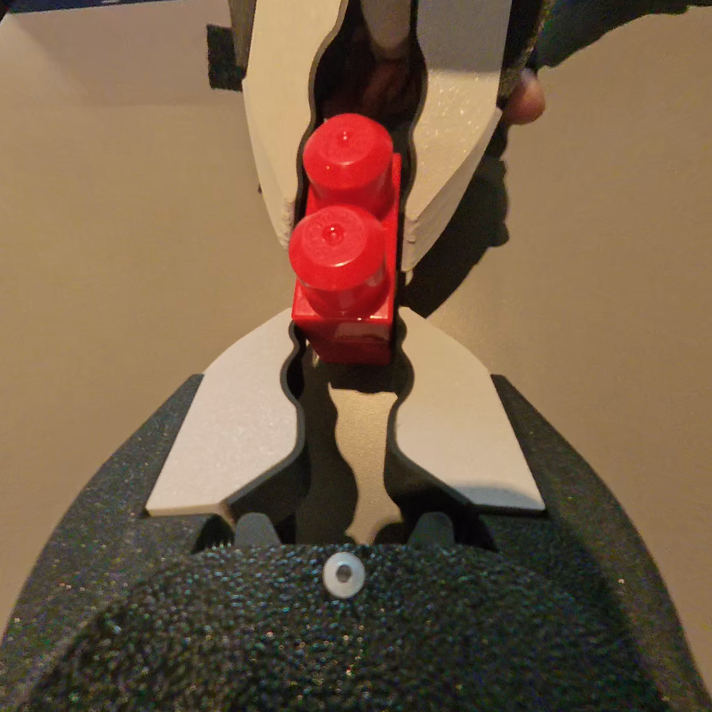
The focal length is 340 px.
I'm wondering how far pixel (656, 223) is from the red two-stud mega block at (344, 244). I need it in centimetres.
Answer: 16.2 cm.
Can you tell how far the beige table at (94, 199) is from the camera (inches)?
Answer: 8.0 in.
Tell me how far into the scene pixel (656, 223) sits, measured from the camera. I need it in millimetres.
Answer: 159 mm.
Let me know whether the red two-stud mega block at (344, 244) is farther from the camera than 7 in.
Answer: No.
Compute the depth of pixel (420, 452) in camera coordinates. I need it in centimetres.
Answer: 7.2 cm.
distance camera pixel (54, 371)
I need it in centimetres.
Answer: 17.6 cm.
